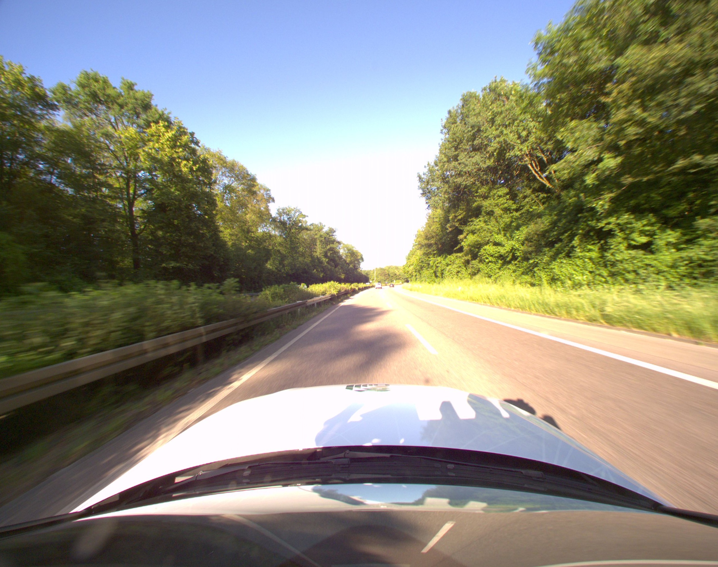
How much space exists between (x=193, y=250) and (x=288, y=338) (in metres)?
27.6

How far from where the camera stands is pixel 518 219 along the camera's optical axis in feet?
81.6

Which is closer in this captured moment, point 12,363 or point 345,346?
point 12,363

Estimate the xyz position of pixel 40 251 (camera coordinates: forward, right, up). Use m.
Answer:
(18.99, -22.85, 2.14)

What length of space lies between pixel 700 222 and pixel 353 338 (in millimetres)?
12792

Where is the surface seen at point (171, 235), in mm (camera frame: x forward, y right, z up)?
(25806, -18484, 4391)

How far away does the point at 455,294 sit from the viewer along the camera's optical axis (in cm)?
2603

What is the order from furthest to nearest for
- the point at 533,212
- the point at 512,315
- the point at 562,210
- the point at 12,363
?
the point at 533,212
the point at 562,210
the point at 512,315
the point at 12,363

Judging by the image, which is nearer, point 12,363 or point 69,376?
point 12,363

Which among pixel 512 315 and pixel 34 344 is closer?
pixel 34 344

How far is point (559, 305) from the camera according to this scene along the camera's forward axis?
38.3ft

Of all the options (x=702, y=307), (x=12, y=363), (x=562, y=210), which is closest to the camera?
(x=12, y=363)

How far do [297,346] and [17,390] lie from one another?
4444 millimetres

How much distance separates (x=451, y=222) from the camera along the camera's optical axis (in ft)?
118

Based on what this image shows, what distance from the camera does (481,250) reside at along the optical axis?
2752 cm

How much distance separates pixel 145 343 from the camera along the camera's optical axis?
3784mm

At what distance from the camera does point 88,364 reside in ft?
9.96

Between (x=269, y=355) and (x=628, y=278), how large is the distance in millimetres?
15683

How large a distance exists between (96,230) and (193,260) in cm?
801

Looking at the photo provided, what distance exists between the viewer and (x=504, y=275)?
2382 centimetres

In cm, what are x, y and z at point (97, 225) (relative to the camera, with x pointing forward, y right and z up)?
(2284, -2268, 473)

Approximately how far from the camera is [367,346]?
6.58m

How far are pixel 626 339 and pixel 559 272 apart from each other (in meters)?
10.4
